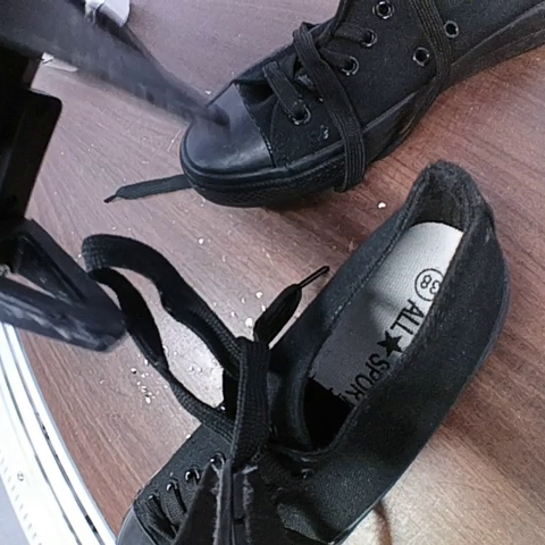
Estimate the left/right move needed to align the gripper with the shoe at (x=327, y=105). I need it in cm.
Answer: From here, 4.2 cm right.
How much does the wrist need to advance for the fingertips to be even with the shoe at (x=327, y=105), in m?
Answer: About 0.106 m, forward only.
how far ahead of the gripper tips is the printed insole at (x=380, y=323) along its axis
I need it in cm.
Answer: 6.1 cm forward.
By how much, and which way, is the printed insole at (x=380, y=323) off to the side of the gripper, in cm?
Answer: My estimate is 5.9 cm right.
